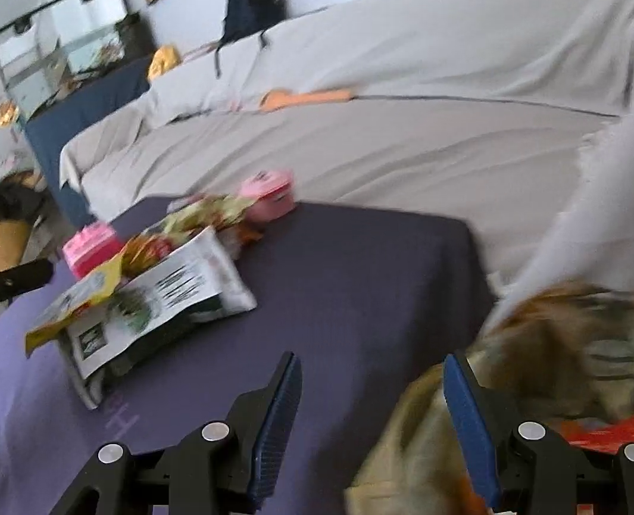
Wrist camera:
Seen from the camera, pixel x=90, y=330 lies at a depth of 25 centimetres.
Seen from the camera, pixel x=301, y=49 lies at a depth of 102 centimetres.
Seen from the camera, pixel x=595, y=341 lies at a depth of 16 centimetres.
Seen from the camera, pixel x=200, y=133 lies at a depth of 120 centimetres.
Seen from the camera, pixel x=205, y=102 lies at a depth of 152 centimetres.
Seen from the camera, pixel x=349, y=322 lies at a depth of 24 centimetres.
